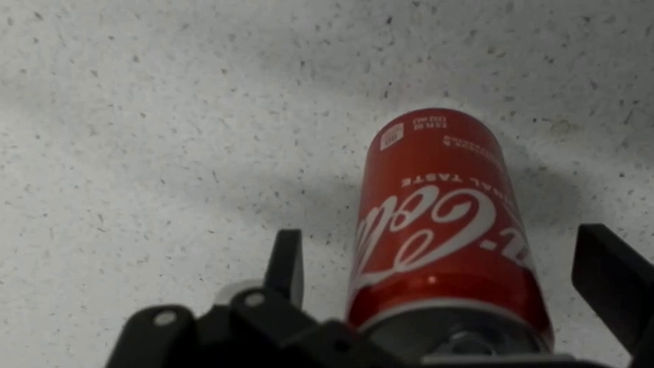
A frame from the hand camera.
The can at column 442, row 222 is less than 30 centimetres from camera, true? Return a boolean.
true

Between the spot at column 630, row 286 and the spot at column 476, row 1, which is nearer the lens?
the spot at column 630, row 286

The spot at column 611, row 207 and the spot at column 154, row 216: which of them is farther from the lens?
the spot at column 154, row 216

